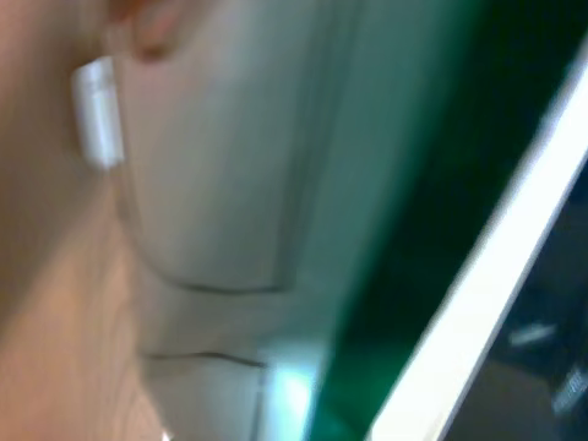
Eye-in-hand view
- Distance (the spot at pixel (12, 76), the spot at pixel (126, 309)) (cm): 29.5
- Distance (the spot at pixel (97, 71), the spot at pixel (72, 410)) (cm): 37.6
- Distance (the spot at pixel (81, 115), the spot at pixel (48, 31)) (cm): 7.0
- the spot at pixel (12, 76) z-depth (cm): 25.8
